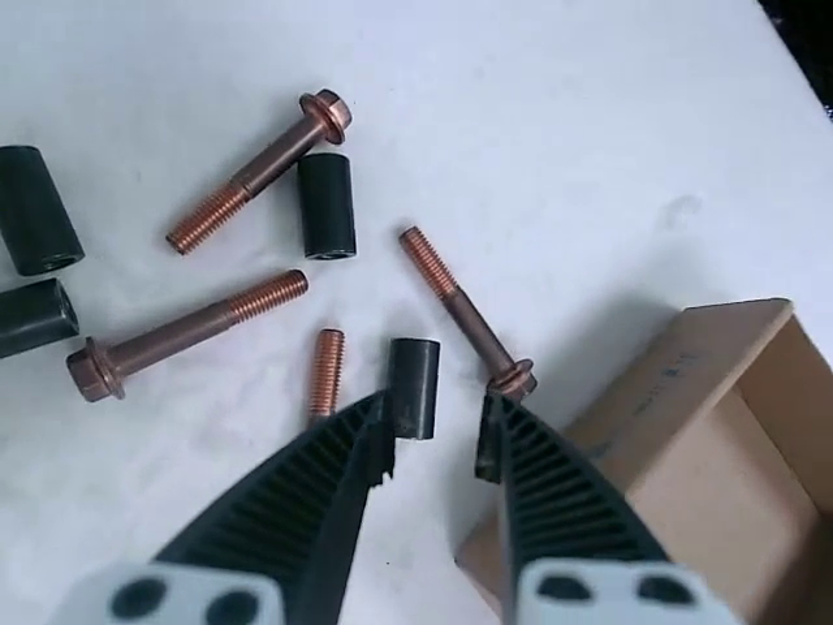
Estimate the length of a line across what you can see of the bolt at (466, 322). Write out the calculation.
Real span ≈ 7.2 cm
Opposite edges: (401, 245), (527, 394)
Apparent span = √((527 − 401)² + (394 − 245)²) = 195 px
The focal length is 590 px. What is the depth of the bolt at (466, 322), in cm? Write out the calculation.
Distance from the camera = focal length × real span ÷ apparent span = 590 × 7.2 ÷ 195 = 21.8 cm
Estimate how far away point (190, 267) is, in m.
0.189
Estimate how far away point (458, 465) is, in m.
0.219
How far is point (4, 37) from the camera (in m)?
0.174
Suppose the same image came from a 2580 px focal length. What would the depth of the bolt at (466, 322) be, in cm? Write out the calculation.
Distance from the camera = focal length × real span ÷ apparent span = 2580 × 7.2 ÷ 195 = 95.3 cm
